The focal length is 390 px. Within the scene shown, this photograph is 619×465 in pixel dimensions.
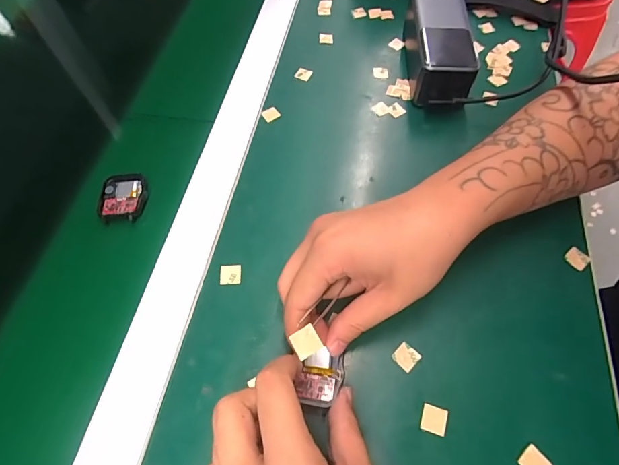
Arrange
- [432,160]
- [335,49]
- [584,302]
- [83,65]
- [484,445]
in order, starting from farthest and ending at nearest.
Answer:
[83,65] → [335,49] → [432,160] → [584,302] → [484,445]

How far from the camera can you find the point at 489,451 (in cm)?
25.0

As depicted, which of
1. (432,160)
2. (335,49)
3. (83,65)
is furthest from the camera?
(83,65)

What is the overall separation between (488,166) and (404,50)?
0.235 metres

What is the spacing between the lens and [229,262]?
1.022 feet

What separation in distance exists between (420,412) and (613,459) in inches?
4.75

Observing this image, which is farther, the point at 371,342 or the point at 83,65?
the point at 83,65

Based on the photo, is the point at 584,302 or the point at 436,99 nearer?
the point at 584,302

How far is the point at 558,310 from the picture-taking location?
293 mm

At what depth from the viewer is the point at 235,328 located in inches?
11.30

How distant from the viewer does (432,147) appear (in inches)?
14.42

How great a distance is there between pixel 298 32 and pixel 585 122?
0.310m

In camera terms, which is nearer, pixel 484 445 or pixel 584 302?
pixel 484 445

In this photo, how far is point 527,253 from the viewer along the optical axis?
1.017 feet

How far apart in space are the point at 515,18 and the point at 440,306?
1.236 feet

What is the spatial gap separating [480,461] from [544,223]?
18.4cm

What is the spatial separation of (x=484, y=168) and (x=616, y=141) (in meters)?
0.107

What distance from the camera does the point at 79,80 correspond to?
0.765 meters

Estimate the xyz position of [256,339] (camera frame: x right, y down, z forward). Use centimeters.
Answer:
(-3.8, 7.6, 28.4)

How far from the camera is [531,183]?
26.4cm

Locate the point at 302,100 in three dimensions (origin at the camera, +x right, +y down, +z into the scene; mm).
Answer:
(-7, -137, 399)

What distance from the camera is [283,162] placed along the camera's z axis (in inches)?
14.25

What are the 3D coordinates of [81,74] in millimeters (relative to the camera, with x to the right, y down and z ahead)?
(-444, -308, 752)
